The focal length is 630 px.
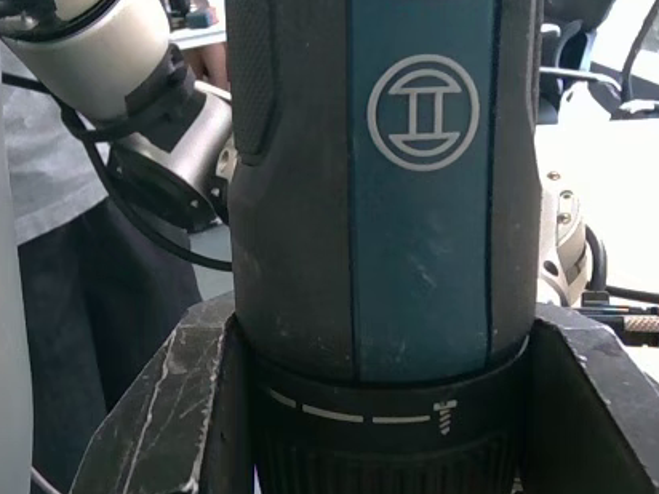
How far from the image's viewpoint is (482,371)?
0.236 feet

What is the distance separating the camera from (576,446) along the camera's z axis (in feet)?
0.222

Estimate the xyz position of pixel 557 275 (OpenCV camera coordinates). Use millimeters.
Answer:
(79, 10, 213)

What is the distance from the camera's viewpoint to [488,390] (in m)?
0.073

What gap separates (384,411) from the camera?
0.232 ft

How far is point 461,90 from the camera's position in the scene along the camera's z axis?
63mm

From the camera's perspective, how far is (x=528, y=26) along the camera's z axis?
6.3 cm

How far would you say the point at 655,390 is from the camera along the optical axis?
0.216 ft

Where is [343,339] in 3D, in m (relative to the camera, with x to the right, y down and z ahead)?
(0.002, 0.010, 0.069)

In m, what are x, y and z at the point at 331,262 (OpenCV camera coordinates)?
(0.000, 0.002, 0.067)

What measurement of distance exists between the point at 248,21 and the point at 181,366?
0.039 metres

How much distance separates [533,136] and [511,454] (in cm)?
4.1

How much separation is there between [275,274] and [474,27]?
3.4 centimetres

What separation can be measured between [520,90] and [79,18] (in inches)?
8.87

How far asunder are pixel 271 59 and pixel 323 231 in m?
0.019

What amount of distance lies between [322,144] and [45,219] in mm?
572

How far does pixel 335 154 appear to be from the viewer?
0.211ft

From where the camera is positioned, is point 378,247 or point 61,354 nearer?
point 378,247

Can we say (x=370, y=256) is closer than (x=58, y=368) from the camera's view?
Yes

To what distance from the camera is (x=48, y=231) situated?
0.585m

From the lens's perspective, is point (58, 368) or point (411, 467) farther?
point (58, 368)
